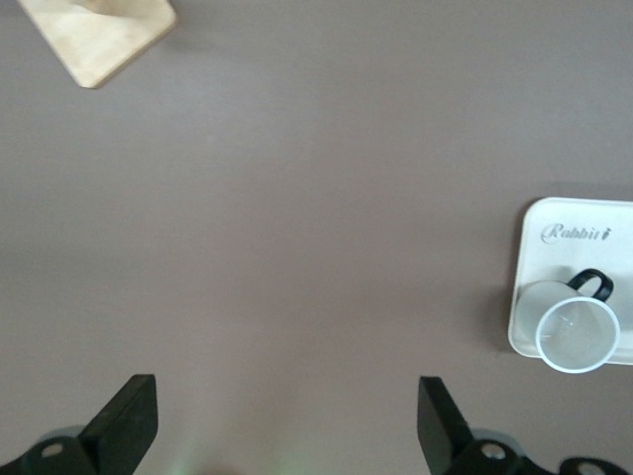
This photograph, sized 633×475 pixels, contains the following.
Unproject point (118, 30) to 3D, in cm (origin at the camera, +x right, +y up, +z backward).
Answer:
(-25.8, 27.0, -56.9)

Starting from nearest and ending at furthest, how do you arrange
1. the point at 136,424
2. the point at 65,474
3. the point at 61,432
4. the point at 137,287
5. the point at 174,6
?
1. the point at 65,474
2. the point at 136,424
3. the point at 174,6
4. the point at 137,287
5. the point at 61,432

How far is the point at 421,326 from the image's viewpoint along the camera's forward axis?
62.2 cm

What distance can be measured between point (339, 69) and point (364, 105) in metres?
0.057

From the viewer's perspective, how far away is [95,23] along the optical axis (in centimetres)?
57.0

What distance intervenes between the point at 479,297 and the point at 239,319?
337mm

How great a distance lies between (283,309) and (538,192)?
37.8cm

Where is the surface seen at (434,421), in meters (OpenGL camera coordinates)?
(0.034, -0.053, -0.128)

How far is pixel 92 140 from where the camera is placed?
60.7 cm

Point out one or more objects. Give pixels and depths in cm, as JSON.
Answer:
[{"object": "tray", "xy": [586, 222], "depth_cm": 57.8}, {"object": "cup", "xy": [568, 331], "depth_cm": 60.6}]

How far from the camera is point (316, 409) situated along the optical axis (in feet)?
2.151

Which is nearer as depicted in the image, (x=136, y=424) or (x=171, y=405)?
(x=136, y=424)

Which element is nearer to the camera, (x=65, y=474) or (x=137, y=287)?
(x=65, y=474)

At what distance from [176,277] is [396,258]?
1.022 ft

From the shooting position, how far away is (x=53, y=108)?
0.603m

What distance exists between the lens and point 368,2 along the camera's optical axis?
0.550 metres

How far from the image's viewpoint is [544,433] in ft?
2.094

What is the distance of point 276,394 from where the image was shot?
2.152 feet
